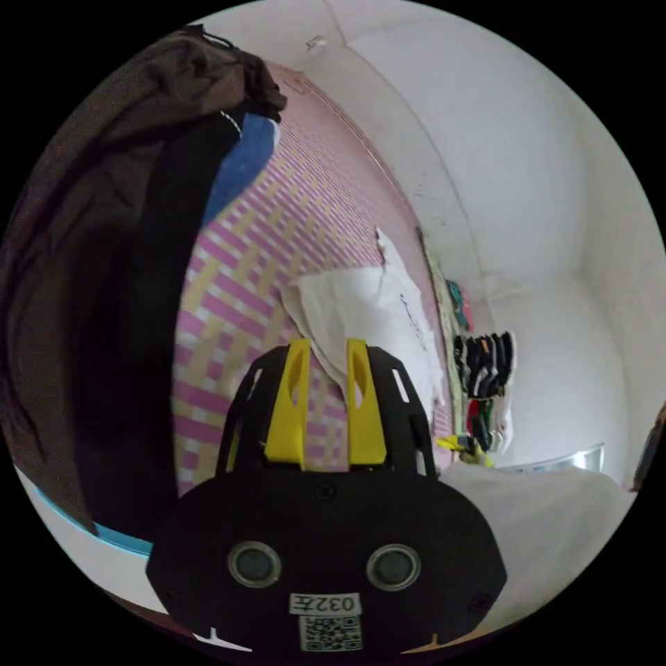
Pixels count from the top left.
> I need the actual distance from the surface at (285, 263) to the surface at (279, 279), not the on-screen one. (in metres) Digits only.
0.03
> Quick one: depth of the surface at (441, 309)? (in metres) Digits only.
1.60
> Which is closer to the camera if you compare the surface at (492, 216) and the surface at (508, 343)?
surface at (508, 343)
